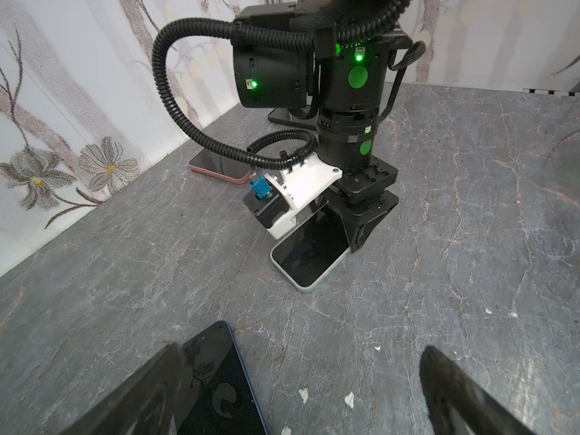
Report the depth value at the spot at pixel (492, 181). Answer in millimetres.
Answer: 331 millimetres
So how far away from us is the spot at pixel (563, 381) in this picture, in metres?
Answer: 0.189 metres
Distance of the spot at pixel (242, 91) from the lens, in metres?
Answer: 0.199 metres
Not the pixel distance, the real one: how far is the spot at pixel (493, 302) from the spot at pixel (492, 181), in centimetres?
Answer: 17.8 centimetres
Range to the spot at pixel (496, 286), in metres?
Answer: 0.244 metres
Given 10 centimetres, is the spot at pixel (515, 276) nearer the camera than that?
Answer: No
